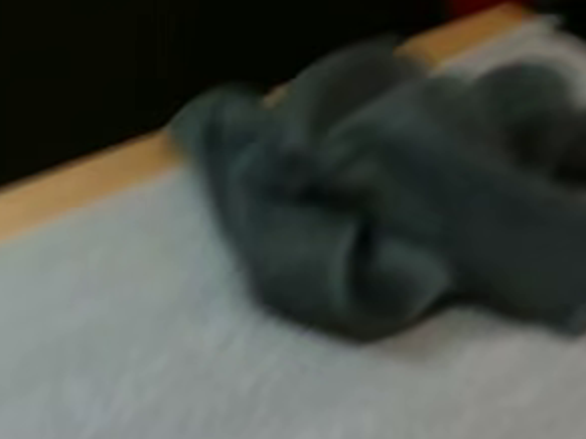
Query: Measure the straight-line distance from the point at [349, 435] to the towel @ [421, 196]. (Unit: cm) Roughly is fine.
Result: 14 centimeters.
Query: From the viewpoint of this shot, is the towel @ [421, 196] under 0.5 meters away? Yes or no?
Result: No.
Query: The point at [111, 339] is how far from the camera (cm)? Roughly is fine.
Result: 64 centimeters.
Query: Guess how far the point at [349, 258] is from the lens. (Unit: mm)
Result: 630 millimeters.
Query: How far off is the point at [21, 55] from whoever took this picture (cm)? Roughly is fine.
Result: 122 centimeters.
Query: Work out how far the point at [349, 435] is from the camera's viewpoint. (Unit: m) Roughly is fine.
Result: 0.57 meters.
